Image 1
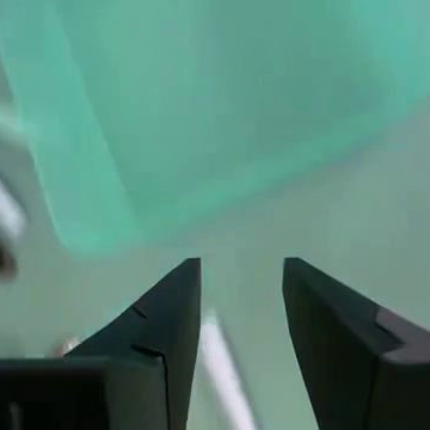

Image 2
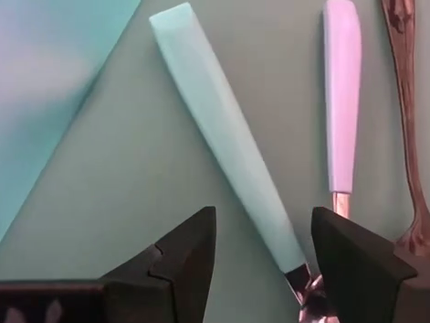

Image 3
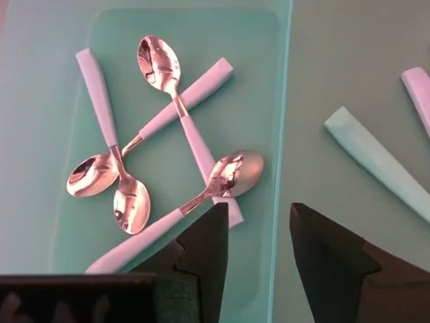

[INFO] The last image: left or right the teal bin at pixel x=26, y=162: left
